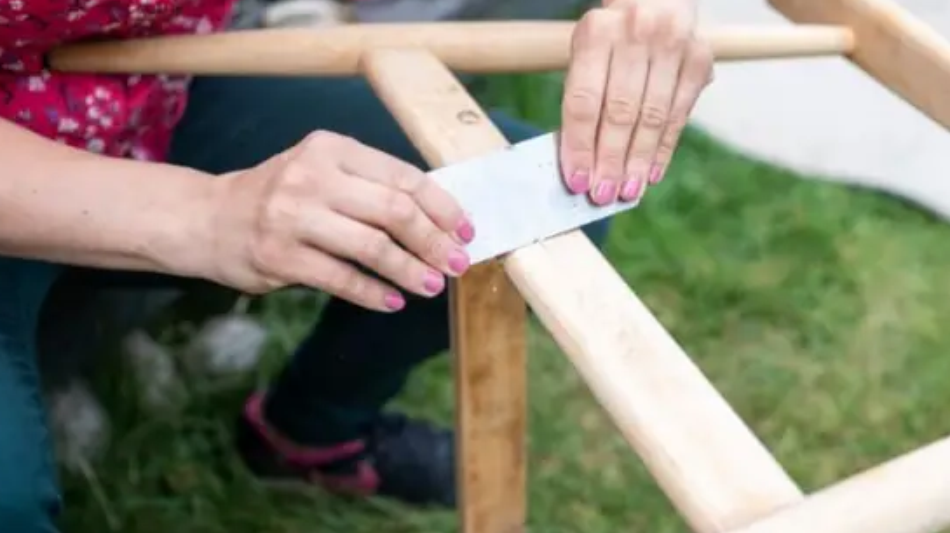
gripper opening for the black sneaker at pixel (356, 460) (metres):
0.08
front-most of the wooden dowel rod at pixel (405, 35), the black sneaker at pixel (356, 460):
wooden dowel rod
